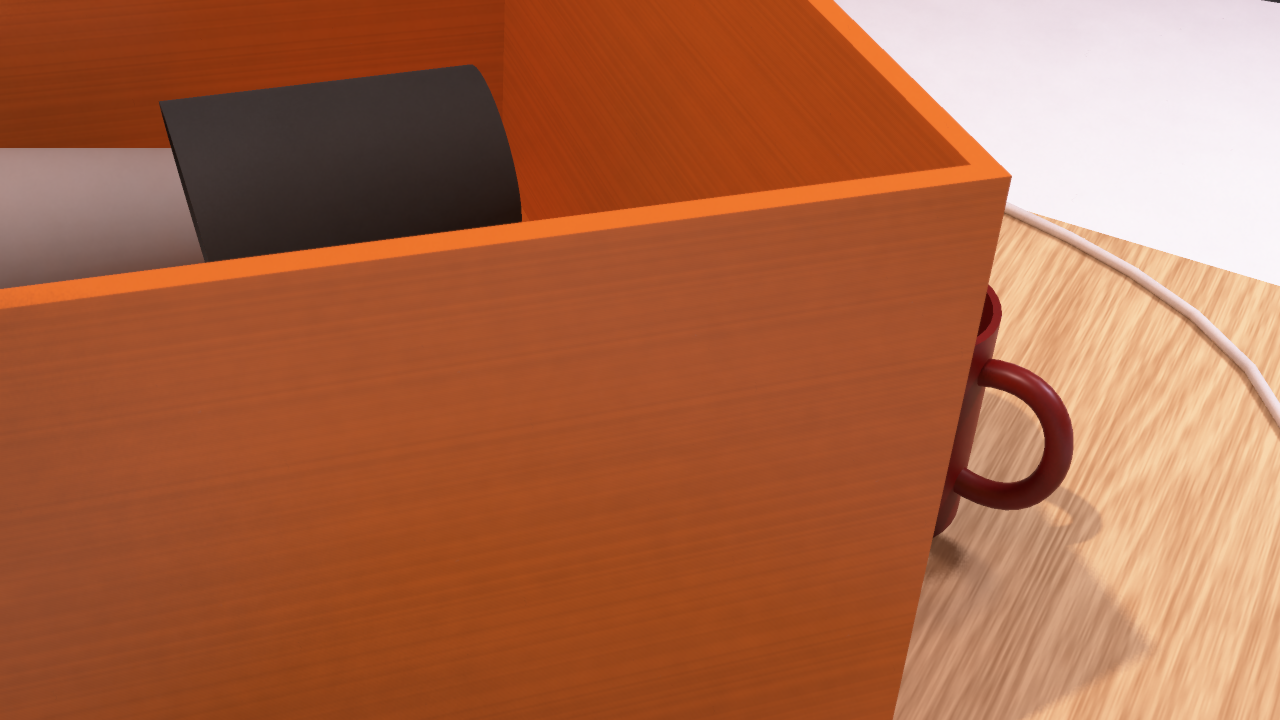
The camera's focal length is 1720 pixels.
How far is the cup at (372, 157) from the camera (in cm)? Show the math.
True span ≈ 10.5 cm
Edge pixels: (181, 182), (507, 140)
Apparent span = √((507 - 181)² + (182 - 140)²) = 329 px
Distance from the camera = focal length · true span / apparent span = 1720 · 10.5 / 329 = 54.9 cm
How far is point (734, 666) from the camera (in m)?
0.471
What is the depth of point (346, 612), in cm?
41.0
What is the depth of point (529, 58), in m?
0.747
